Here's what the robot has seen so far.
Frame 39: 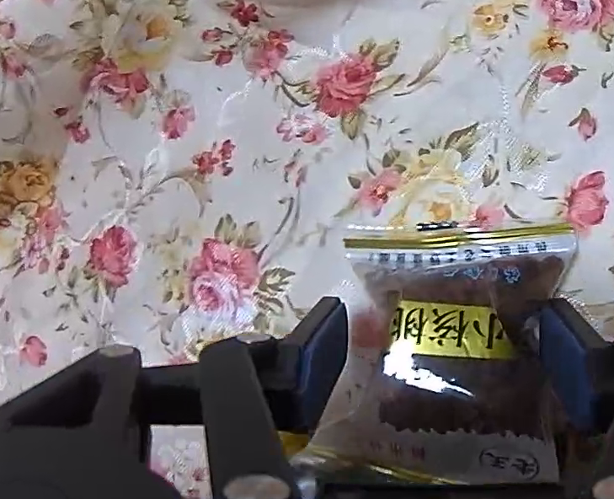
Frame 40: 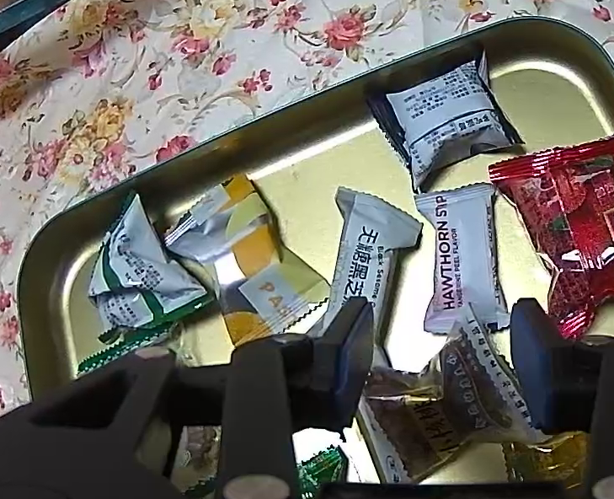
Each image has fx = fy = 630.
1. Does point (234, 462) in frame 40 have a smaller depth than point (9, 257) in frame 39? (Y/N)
Y.
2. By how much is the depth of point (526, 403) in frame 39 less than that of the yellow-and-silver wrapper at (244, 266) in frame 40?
15.6cm.
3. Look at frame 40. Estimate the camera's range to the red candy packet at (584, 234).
21.7cm.
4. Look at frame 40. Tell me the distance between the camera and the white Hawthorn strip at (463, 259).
25.0cm.
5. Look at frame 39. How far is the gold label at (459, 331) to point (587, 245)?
5.3cm.
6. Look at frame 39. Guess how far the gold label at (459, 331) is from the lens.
13.0cm.
